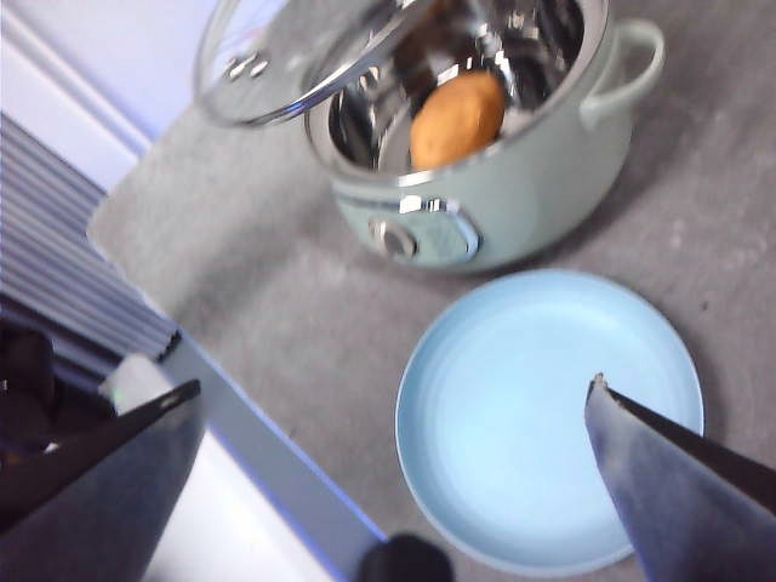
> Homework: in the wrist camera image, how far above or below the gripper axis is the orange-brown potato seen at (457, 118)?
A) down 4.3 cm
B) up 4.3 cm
B) up 4.3 cm
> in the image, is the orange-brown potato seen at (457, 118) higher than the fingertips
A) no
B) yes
B) yes
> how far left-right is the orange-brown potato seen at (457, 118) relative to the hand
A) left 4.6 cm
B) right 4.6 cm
B) right 4.6 cm
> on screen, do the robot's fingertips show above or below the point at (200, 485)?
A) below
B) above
B) above
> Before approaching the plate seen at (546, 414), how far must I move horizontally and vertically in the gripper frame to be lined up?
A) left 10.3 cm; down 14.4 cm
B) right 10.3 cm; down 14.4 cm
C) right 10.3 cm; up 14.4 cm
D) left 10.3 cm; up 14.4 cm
B) right 10.3 cm; down 14.4 cm
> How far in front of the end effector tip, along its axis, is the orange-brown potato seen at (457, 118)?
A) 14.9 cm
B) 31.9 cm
B) 31.9 cm
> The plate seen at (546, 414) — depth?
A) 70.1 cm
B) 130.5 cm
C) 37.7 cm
C) 37.7 cm
